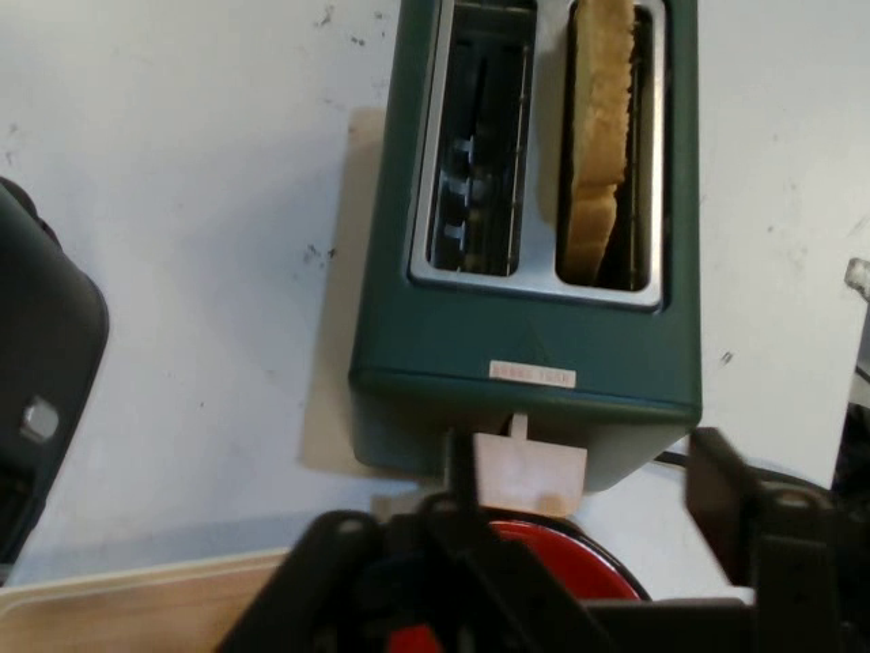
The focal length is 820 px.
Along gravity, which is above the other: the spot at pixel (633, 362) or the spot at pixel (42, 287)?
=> the spot at pixel (633, 362)
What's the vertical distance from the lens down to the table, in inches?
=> 17.0 inches
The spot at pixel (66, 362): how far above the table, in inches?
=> 1.5 inches
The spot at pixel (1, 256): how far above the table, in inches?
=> 4.6 inches
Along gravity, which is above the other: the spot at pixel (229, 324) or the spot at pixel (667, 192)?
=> the spot at pixel (667, 192)
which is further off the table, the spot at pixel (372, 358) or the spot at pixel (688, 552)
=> the spot at pixel (372, 358)
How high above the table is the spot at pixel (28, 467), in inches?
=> 1.4 inches
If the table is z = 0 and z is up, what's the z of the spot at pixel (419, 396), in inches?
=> 5.9 inches
